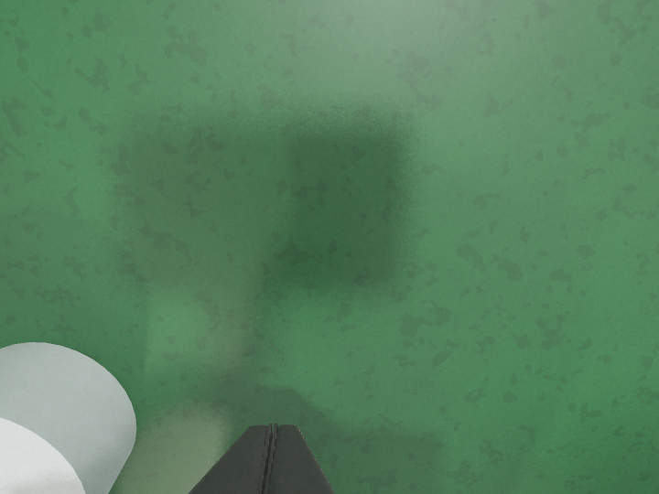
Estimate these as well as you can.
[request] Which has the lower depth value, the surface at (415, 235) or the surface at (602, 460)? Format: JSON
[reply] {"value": "surface at (415, 235)"}
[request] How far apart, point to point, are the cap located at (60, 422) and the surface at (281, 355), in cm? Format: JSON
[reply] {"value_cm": 5.4}
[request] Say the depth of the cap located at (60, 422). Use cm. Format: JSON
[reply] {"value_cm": 11.8}
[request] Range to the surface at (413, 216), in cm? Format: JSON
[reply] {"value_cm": 12.5}
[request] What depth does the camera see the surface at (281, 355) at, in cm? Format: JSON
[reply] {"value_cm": 13.8}
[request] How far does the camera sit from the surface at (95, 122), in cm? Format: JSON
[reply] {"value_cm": 11.9}
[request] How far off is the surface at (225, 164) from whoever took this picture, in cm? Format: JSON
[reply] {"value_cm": 12.2}
